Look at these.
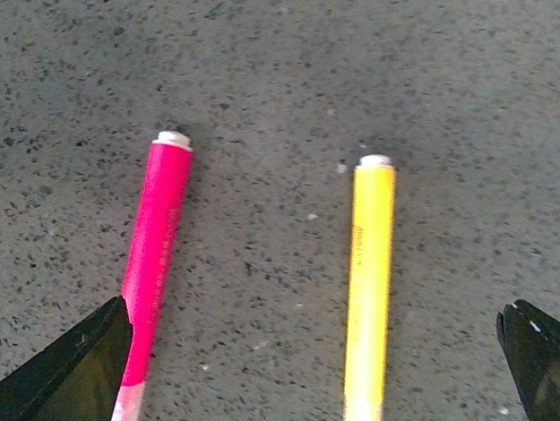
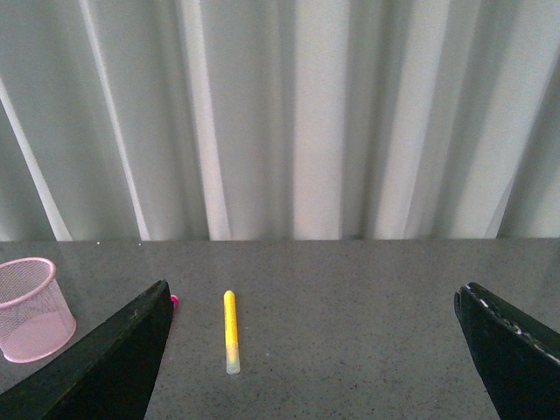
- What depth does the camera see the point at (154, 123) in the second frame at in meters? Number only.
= 0.583
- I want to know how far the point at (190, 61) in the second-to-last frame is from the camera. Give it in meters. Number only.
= 0.186
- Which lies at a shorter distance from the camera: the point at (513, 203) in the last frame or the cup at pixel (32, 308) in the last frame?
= cup at pixel (32, 308) in the last frame
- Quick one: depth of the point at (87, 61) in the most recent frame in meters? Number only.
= 0.545
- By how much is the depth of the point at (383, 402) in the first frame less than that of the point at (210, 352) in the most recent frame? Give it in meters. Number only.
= 0.246
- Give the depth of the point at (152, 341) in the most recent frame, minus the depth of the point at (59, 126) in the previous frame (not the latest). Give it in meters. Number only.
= -0.093
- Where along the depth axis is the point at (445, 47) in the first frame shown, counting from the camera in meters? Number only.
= 0.196
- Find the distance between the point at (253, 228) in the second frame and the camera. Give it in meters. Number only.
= 0.690
